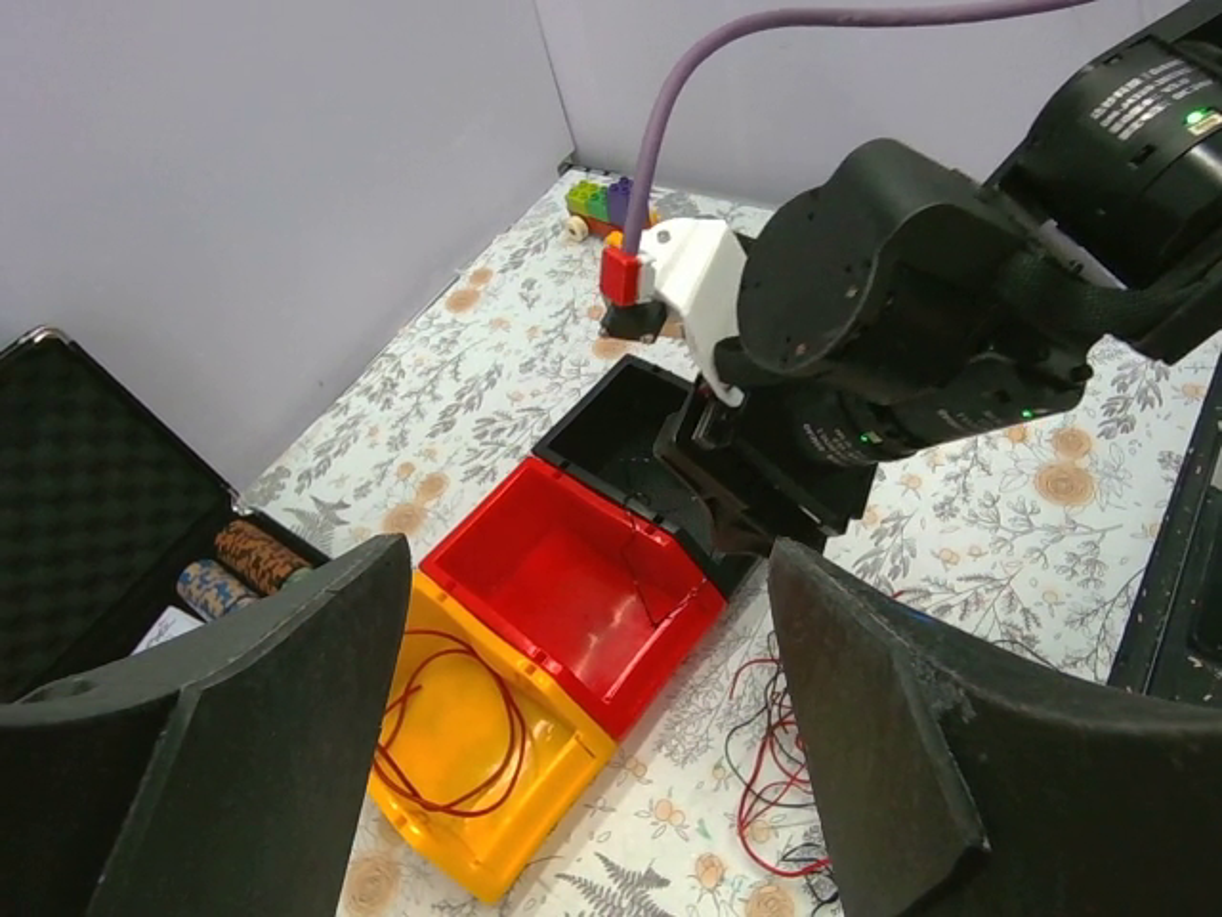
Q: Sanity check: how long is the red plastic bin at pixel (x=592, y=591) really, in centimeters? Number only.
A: 18.1
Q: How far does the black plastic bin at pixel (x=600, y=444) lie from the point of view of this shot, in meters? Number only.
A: 0.628
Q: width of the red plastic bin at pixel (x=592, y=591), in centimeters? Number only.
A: 11.9
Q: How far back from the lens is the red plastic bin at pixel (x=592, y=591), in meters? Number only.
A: 0.580
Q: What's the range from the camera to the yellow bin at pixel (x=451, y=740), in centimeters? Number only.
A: 53.2
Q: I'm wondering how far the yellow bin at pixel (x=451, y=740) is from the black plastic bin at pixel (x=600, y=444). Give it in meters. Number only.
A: 0.257
